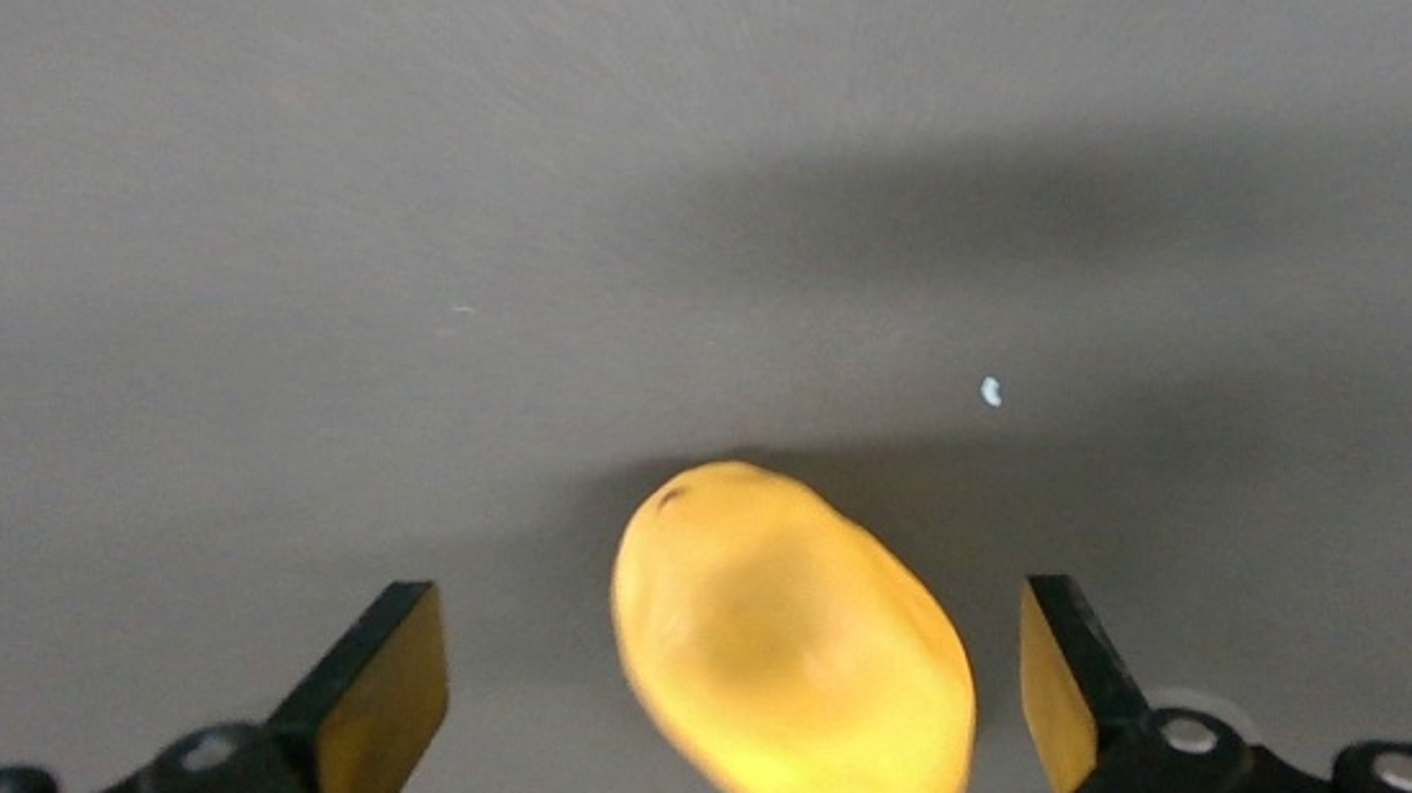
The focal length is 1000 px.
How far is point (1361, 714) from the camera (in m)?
0.248
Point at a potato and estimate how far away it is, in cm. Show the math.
Position in the image: (792, 658)
Edges: (692, 764), (897, 559)
Apparent size = sqrt((897 - 692)**2 + (764 - 559)**2) = 290 px
Physical size ~ 6.0 cm
Distance from the camera = focal length * physical size / apparent size = 1000 * 6.0 / 290 = 20.7 cm
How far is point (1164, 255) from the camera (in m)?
0.224
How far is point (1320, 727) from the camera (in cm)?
24.8
